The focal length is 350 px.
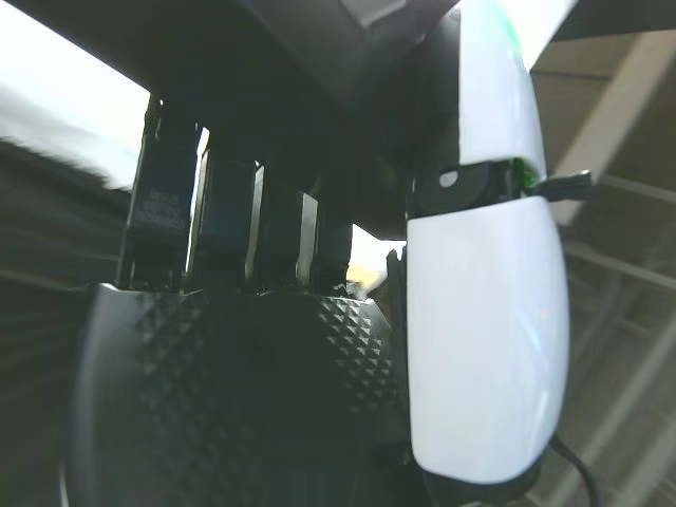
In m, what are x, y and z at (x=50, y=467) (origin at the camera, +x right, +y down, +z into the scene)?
(-0.381, 0.241, 0.431)

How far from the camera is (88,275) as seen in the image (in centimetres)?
57.1

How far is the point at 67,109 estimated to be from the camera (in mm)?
367

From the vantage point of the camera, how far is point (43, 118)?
358mm

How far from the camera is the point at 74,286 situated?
54.3 cm

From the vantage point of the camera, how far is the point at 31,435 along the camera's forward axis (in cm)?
43.5

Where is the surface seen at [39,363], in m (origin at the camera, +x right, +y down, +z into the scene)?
(-0.441, 0.121, 0.486)

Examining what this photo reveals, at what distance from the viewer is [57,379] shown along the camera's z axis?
495 mm

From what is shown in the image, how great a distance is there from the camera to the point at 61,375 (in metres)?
0.50

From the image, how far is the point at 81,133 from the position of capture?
15.08 inches

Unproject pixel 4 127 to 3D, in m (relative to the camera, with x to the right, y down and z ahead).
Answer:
(-0.352, -0.155, 0.343)

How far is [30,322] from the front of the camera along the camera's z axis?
498 millimetres
